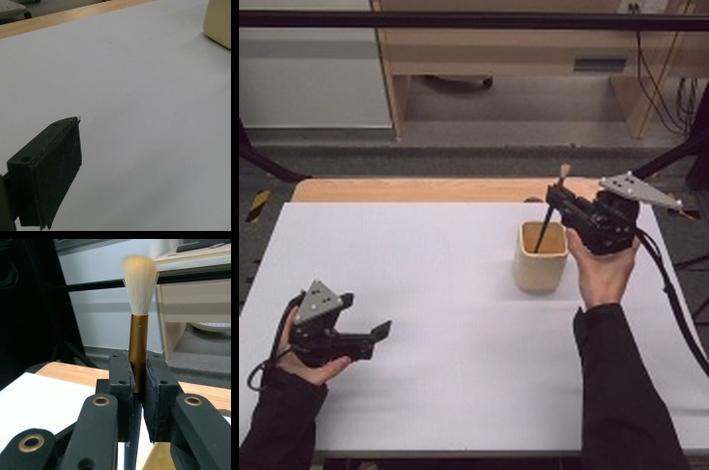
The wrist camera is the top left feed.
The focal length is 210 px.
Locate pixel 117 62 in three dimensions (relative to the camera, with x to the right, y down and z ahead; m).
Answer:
(0.004, -0.075, 0.294)

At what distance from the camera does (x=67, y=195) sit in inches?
6.89

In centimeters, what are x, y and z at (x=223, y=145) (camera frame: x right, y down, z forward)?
(10.7, 3.0, 19.5)

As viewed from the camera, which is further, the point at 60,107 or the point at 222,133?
the point at 60,107

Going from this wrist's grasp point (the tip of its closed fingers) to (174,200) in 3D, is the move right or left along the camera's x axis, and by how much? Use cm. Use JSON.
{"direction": "right", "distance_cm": 2.4}

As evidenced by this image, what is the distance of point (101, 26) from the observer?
1.194ft

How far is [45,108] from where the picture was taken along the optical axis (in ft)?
0.79

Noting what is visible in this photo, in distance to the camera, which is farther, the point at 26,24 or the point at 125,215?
the point at 26,24

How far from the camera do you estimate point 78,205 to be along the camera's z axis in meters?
0.17

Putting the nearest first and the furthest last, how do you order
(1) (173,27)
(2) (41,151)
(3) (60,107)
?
(2) (41,151)
(3) (60,107)
(1) (173,27)

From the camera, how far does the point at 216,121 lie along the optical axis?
0.706 ft

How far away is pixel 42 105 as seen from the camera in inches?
9.65

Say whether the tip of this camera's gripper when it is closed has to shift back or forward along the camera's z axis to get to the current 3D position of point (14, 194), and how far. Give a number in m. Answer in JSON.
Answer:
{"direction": "back", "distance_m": 0.044}

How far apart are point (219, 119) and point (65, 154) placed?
7.42 inches

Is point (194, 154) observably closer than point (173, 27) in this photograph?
Yes

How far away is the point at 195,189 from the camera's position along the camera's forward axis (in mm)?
169

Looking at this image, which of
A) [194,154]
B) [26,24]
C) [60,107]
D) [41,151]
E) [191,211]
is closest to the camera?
[41,151]

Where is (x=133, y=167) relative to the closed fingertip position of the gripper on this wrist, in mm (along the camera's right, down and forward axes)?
(-8, 39, 76)

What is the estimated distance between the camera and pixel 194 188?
0.558 feet

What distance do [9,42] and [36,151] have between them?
31.8 cm

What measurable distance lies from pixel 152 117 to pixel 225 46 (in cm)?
18.9

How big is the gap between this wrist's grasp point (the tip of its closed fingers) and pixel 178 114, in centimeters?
12.2

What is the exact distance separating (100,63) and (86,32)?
0.300 feet

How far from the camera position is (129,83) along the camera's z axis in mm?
263

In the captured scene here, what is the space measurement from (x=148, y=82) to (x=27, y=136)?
0.490ft

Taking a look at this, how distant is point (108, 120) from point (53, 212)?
0.499 feet

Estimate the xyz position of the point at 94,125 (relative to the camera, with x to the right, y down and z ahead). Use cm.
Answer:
(-2.1, 1.0, 22.2)
